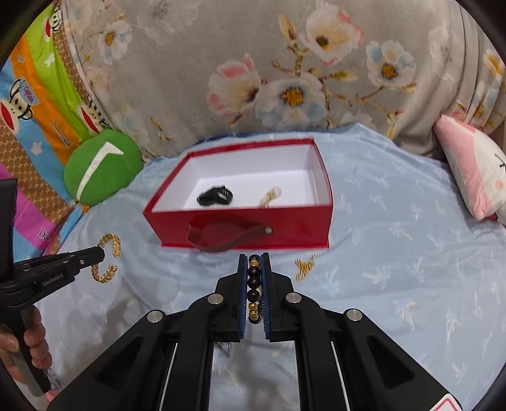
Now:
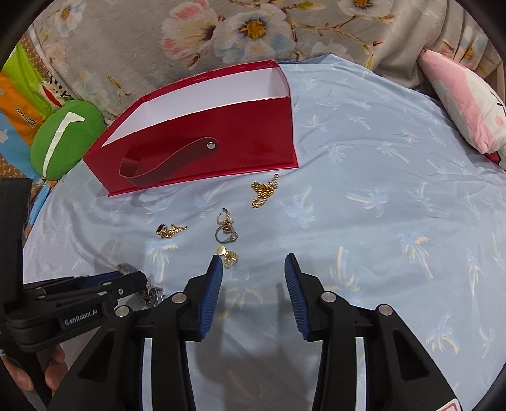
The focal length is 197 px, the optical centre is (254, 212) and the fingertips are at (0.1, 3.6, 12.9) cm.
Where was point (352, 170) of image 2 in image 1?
[368, 252]
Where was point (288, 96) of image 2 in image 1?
[331, 203]
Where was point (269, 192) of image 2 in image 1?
[308, 269]
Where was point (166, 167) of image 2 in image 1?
[231, 244]
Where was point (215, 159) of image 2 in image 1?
[268, 237]
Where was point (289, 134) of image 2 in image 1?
[327, 225]
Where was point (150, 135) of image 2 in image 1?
[218, 215]
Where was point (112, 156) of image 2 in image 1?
[178, 221]
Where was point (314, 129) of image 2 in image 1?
[342, 211]
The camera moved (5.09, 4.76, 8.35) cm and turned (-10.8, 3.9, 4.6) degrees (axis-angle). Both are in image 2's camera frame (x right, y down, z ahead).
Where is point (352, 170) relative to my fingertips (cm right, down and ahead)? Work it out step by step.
In image 1: (368, 252)
Lens distortion: too large to triangulate
Depth: about 21.8 cm
Right of the camera: about 12.1 cm
Down from the camera: about -5.2 cm
From the fingertips = (right, down, depth) - fingertips = (12.1, -5.2, 21.8) - (0.1, 3.6, 12.9) = (12.0, -8.8, 8.9) cm
Between the fingers? no
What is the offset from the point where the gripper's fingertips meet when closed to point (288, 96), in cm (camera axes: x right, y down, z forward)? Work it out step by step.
In image 1: (331, 203)
Lens distortion: too large to triangulate
Depth: about 16.9 cm
Right of the camera: about 3.4 cm
Down from the camera: about -11.5 cm
From the fingertips = (right, down, depth) - fingertips = (3.4, -11.5, 16.9) - (0.1, 3.6, 12.9) = (3.3, -15.1, 4.0) cm
Between the fingers? no
